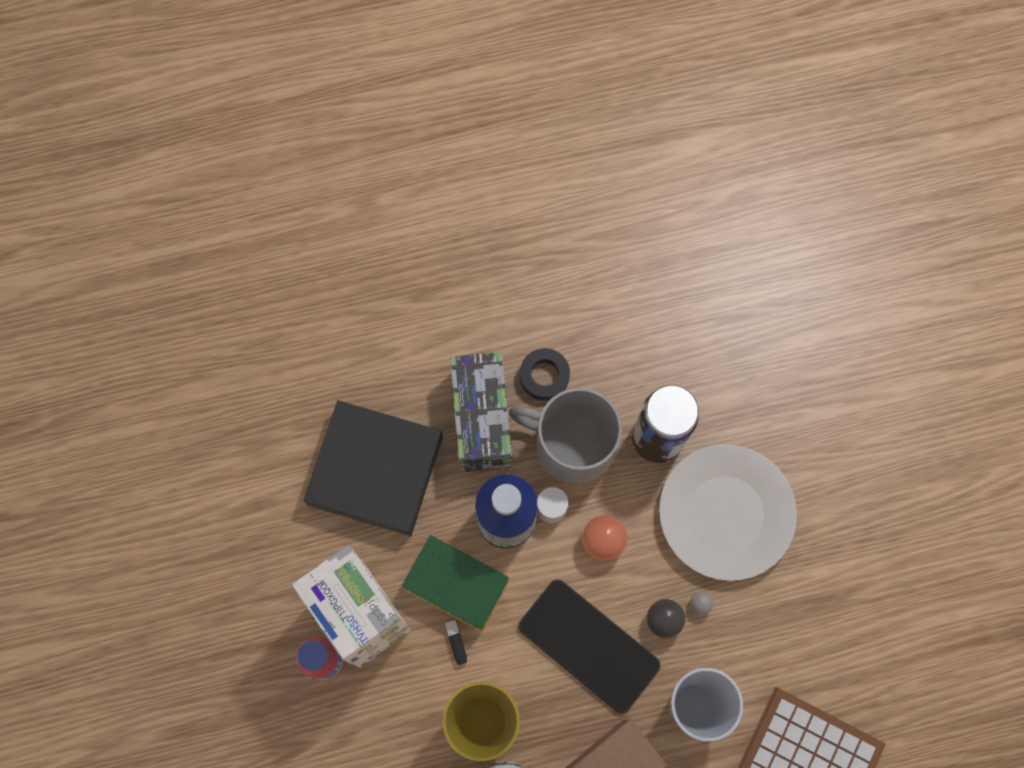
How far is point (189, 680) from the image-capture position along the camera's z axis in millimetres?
1465

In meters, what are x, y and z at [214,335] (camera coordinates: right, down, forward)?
(-0.349, -0.057, 1.564)

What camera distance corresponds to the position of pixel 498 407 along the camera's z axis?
1.47 metres

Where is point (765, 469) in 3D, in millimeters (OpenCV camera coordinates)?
(287, 97, 1512)

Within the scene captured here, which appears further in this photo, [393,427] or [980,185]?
[980,185]

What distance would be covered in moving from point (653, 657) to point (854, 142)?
67.2 centimetres

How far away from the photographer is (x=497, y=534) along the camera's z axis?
1.41m

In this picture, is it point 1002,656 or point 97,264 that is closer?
point 1002,656

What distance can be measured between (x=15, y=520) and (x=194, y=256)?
0.37 meters

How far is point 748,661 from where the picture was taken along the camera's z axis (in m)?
1.47

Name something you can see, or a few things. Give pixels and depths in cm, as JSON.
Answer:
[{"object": "box", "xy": [481, 412], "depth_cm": 147.2}, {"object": "mug", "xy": [574, 434], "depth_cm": 153.3}]

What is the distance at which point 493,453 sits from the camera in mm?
1460

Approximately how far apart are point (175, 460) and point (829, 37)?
0.95 meters

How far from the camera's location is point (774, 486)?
1.51 m

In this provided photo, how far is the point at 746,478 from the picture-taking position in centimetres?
152.0

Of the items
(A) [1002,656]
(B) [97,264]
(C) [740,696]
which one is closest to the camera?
(C) [740,696]

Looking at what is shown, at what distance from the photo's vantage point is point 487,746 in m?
1.43

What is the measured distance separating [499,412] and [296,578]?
29.5 cm
